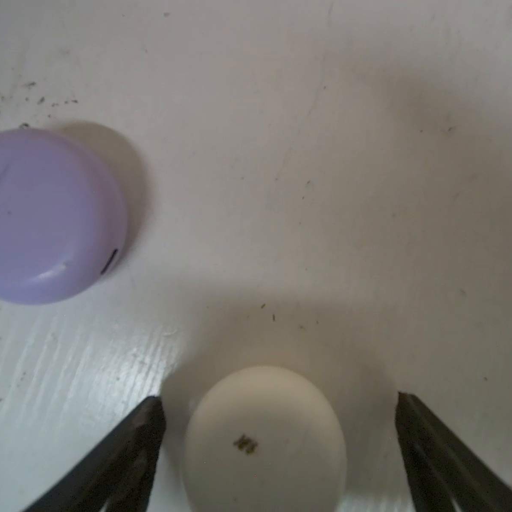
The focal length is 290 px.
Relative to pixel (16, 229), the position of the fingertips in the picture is lower.
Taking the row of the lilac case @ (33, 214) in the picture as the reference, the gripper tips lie below it.
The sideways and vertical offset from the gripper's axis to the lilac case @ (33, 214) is 6.9 centimeters left and 6.0 centimeters up.
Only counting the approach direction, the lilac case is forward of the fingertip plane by 1.3 centimeters.
